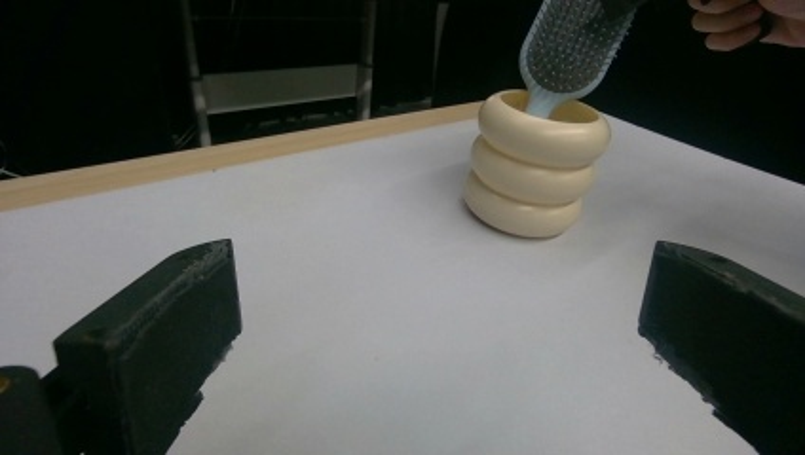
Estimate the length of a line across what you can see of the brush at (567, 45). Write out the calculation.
Physical size ≈ 6.7 cm
Endpoints: (531, 26), (606, 67)
Size in pixels = sqrt((606 - 531)^2 + (67 - 26)^2) = 85 px
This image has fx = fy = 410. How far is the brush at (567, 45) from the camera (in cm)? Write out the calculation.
Distance = focal length * physical size / size in pixels = 410 * 6.7 / 85 = 32.3 cm
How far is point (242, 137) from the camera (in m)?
1.919
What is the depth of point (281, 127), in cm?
207.6
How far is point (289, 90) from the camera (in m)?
1.747
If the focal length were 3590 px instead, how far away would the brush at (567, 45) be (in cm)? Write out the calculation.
Distance = focal length * physical size / size in pixels = 3590 * 6.7 / 85 = 283.0 cm
